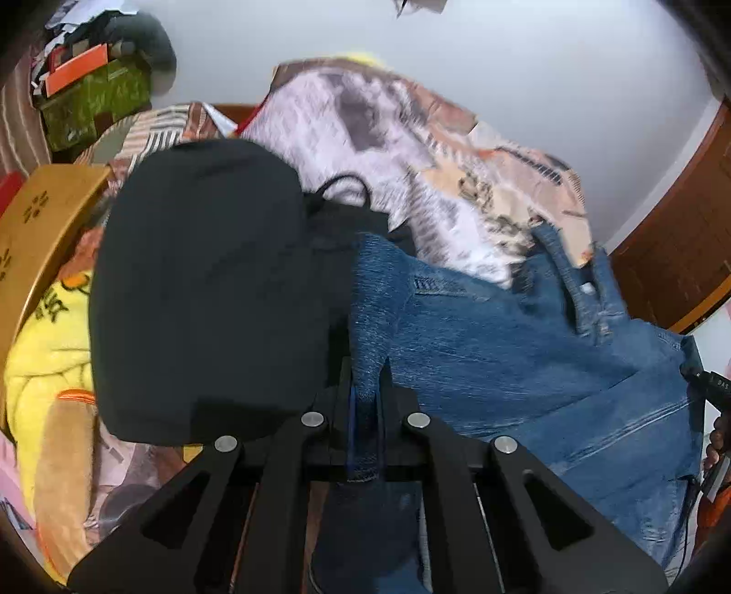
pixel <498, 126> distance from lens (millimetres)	1060
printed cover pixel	<411, 151>
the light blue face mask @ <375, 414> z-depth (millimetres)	can't see any light blue face mask
